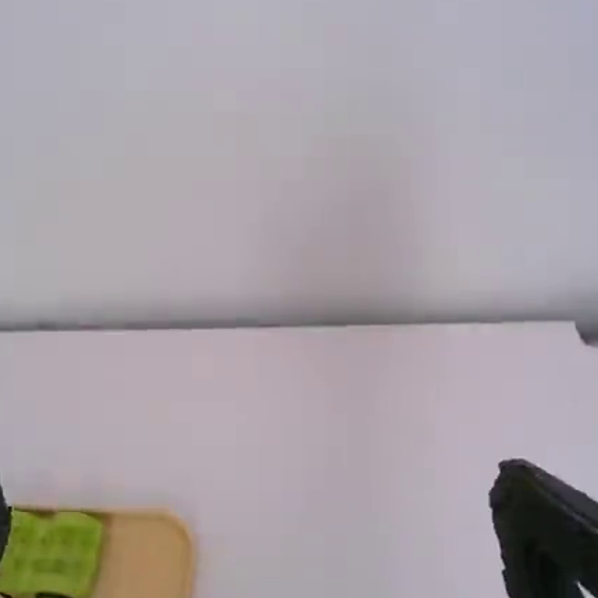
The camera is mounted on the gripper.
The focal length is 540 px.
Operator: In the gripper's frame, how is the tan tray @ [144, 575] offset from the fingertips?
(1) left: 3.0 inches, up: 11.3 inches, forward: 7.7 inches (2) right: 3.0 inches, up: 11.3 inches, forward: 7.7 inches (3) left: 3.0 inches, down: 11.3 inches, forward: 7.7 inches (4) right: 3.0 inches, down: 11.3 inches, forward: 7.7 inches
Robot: 3
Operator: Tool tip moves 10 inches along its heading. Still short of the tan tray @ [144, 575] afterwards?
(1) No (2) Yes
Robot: 1
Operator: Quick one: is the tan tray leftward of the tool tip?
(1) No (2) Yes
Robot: 2
